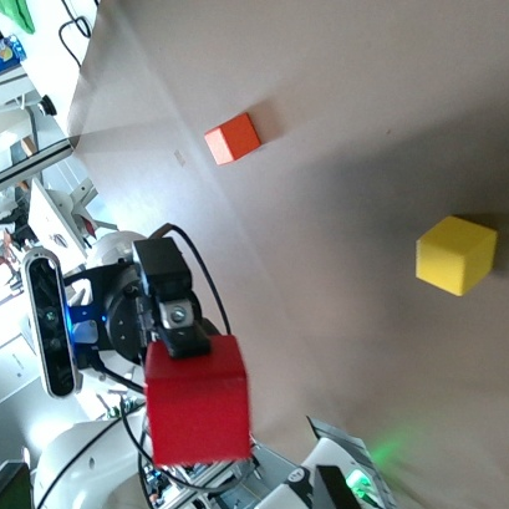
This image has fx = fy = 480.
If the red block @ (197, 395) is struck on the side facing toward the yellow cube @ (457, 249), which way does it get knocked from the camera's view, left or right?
left
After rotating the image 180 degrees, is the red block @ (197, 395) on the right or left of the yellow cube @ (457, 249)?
right
